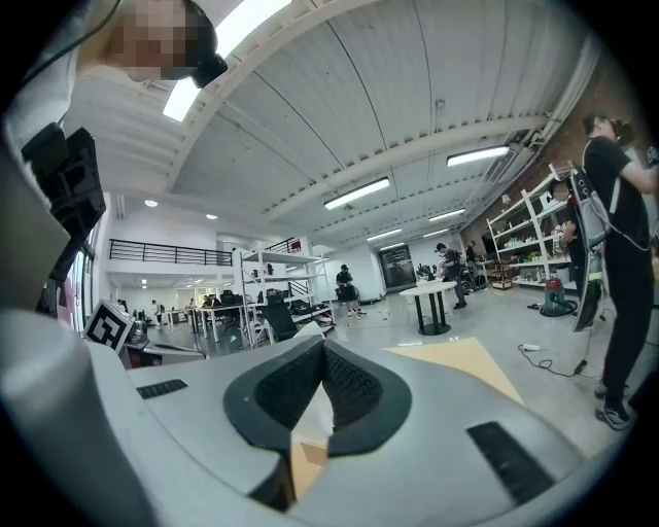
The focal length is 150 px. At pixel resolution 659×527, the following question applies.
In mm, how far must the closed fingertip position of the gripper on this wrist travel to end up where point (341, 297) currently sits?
5036

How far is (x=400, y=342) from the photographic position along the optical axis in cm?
212.6

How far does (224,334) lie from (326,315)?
261.8 centimetres

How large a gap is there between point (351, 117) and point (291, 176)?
3.884 ft

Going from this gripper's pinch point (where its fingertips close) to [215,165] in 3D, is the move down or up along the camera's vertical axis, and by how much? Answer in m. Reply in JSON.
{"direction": "up", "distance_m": 1.306}

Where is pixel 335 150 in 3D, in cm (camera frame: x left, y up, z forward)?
(-10.9, 148.6, 182.0)

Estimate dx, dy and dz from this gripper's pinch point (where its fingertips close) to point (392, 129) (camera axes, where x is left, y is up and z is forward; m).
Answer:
(-0.831, 1.721, 1.409)

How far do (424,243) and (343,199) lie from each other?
12.728 feet

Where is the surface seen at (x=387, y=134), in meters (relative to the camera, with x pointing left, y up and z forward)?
(-0.781, 1.647, 1.600)

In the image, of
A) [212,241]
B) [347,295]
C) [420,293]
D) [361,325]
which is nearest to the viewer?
[420,293]

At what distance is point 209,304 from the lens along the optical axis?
5271 millimetres

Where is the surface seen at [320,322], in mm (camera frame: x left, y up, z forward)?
(141, -1374, 3399)

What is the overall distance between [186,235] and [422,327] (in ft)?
29.135

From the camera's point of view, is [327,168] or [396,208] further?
[396,208]

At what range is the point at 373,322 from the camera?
11.291 ft

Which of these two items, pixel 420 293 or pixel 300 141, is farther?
pixel 420 293

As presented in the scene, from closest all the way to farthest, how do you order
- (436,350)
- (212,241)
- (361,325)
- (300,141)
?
(436,350) < (300,141) < (361,325) < (212,241)

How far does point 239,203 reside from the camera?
249.4 centimetres

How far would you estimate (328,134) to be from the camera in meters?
1.546

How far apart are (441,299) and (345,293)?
9.888ft

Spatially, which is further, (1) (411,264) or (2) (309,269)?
(1) (411,264)

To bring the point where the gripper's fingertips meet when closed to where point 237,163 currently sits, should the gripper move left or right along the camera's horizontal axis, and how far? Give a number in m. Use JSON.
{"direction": "left", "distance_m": 1.149}

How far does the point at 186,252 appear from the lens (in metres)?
5.567

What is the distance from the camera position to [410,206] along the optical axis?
12.517 feet

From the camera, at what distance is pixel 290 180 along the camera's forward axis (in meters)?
2.256

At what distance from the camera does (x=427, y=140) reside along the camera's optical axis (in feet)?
5.163

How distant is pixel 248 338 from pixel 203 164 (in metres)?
2.699
